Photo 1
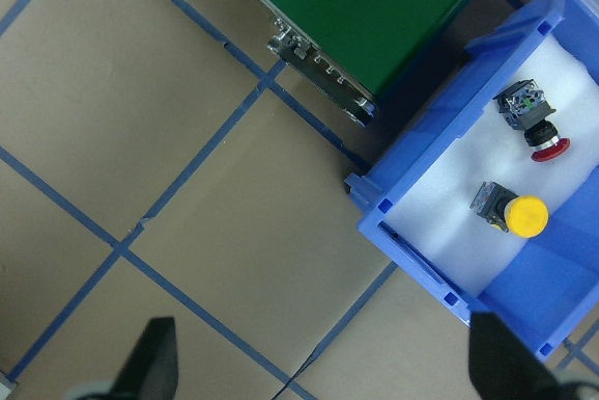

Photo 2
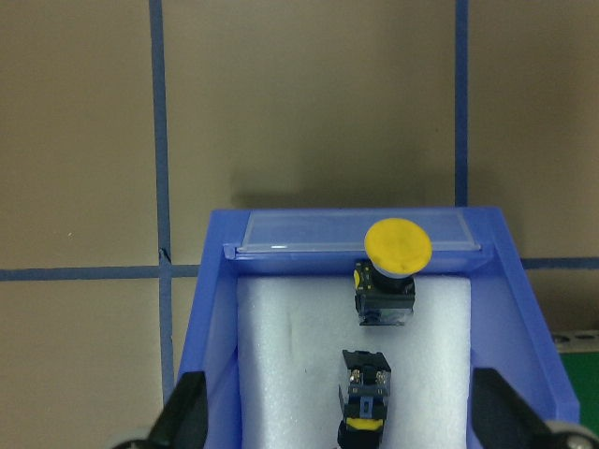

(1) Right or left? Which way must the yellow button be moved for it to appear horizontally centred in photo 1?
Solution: Left.
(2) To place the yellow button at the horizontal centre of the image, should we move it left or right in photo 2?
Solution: Left.
